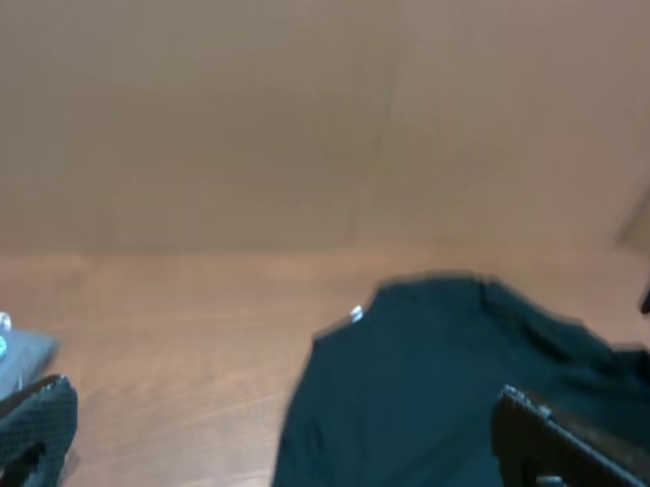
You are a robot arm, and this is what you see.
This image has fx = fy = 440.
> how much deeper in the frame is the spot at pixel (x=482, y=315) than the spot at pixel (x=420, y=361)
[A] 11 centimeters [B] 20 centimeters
A
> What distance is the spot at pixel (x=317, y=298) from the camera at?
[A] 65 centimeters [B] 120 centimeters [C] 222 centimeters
A
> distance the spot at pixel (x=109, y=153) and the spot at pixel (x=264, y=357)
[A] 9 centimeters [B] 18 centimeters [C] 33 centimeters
C
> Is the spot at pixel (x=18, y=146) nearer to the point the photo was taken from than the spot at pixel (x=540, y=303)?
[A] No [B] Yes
B
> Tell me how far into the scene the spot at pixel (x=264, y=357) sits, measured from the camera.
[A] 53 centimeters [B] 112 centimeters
A
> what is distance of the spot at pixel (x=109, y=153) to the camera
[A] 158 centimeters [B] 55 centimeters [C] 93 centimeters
B
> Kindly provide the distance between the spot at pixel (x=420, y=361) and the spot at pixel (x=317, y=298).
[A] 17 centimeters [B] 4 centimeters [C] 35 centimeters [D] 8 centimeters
A
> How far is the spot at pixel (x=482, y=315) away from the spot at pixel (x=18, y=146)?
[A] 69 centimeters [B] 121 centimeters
A
